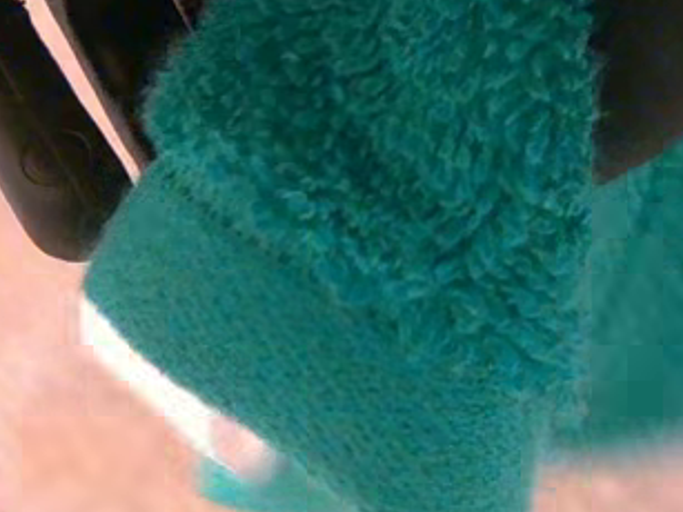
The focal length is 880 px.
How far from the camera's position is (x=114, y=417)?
59.8 centimetres

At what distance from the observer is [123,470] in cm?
59.4

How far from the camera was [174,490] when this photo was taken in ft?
1.948

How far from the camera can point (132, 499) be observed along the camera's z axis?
1.941 feet

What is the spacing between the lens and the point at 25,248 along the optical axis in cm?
60.7

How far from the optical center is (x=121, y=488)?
592mm

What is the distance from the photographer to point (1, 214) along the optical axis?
23.93 inches

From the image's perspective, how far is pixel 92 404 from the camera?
598 mm
